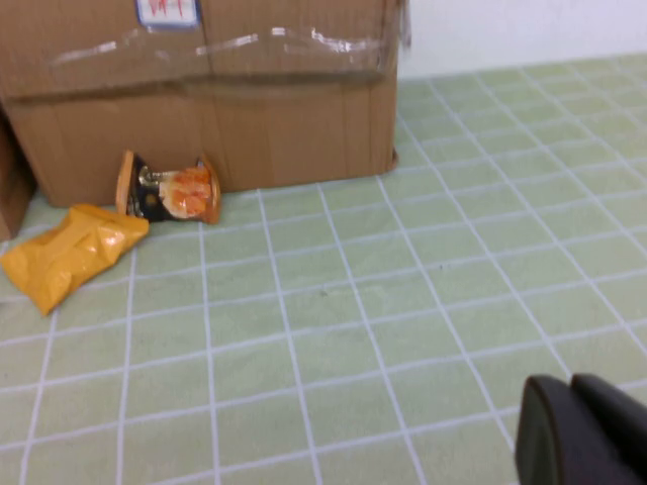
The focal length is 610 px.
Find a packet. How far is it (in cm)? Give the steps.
Pixel: (51, 265)
Edges: (60, 225), (96, 274)
Apparent size = √((96 - 60)² + (274 - 225)²) = 61 px
Physical size ≈ 4.3 cm
Depth = focal length · physical size / apparent size = 610 · 4.3 / 61 = 43.0 cm
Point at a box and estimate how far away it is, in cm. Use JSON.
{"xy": [16, 182], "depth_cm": 47.9}
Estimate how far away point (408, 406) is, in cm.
32.8
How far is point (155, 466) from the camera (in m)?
0.309
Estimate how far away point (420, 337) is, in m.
0.365
